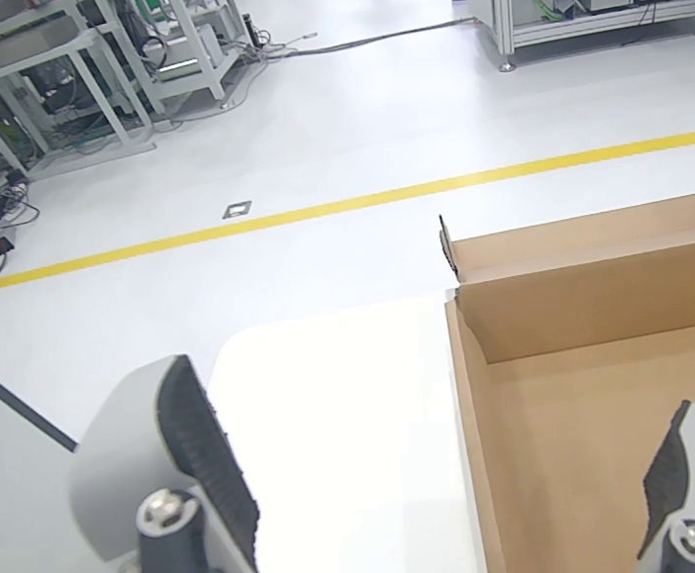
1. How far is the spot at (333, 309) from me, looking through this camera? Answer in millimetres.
1584
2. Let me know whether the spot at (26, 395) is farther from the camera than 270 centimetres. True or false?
false
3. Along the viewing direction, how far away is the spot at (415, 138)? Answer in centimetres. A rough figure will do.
236
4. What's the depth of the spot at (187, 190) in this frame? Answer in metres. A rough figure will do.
2.57
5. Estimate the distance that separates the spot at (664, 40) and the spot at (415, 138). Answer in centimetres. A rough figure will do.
155
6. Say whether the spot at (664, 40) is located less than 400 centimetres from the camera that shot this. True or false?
true
